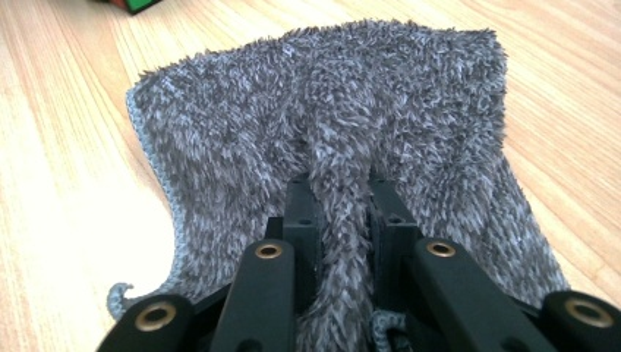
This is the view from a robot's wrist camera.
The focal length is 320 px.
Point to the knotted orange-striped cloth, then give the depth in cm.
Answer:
I can't spot any knotted orange-striped cloth.
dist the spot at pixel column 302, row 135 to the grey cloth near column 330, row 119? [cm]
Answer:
I get 1.2 cm.
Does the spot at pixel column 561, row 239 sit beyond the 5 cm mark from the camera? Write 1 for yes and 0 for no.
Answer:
1
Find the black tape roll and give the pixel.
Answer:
The camera can't see the black tape roll from here.
